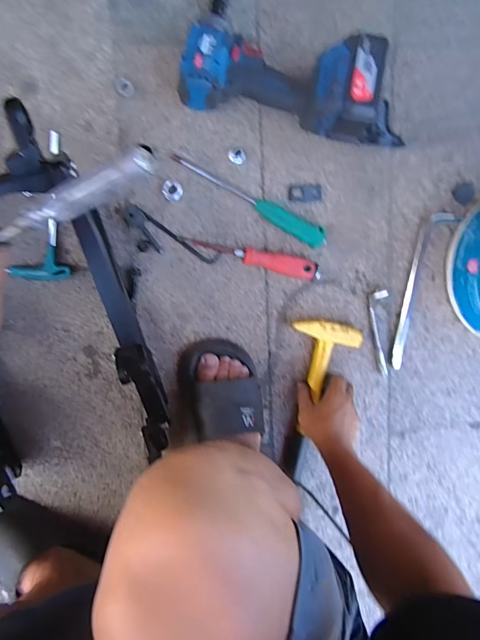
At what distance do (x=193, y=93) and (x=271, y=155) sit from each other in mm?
143

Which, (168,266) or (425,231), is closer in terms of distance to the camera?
(168,266)

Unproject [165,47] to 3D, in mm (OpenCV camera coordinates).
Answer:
(-104, -375, 517)

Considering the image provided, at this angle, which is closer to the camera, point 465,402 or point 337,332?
point 337,332

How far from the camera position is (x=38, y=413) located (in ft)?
1.768

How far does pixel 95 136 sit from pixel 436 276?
1.844 ft

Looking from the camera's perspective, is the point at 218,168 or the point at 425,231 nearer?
the point at 218,168

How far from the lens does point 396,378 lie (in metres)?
0.664

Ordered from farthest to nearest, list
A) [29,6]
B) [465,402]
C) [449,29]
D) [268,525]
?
1. [465,402]
2. [449,29]
3. [29,6]
4. [268,525]

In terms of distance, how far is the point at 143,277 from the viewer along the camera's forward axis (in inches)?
21.66

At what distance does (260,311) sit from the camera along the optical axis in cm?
59.9

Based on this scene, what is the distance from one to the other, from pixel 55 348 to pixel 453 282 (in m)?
0.616

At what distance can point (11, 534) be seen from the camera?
19.36 inches

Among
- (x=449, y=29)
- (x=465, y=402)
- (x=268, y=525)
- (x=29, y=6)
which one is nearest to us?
(x=268, y=525)

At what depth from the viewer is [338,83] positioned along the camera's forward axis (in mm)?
478

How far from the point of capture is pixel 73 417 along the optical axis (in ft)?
1.810

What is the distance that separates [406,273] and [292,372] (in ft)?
0.788

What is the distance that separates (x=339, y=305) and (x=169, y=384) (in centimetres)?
29.1

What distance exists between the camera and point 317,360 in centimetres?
61.1

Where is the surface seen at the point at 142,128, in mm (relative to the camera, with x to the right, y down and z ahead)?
(-138, -268, 521)

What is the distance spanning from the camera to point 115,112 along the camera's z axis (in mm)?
510

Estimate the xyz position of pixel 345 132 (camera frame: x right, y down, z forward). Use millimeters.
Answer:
(135, -246, 522)

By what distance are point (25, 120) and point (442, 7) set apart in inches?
23.71
